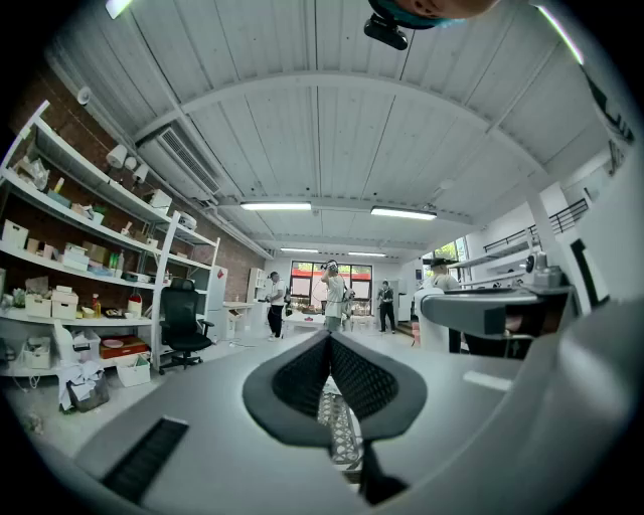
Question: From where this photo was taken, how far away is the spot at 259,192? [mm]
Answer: About 2544 mm

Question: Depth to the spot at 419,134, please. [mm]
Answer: About 1278 mm

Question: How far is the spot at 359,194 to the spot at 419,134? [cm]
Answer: About 134.7 cm

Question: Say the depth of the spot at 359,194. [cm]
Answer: About 250.6 cm

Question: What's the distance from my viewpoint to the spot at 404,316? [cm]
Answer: About 500.1 cm

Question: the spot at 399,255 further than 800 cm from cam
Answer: No

